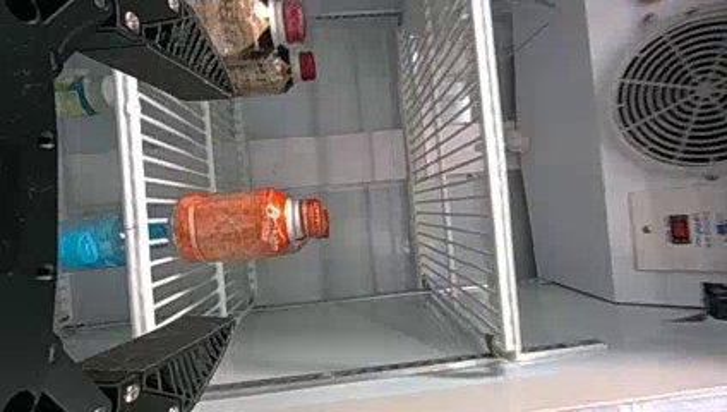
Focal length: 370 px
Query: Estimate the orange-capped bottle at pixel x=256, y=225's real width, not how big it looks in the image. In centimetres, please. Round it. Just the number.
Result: 6
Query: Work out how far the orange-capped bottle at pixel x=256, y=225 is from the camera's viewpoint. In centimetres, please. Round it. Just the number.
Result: 33
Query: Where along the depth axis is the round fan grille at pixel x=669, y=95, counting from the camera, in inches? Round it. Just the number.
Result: 16
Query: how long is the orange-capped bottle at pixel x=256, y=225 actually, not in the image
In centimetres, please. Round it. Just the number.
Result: 14
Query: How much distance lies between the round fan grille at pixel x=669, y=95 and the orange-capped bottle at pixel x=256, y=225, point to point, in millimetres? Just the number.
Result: 459
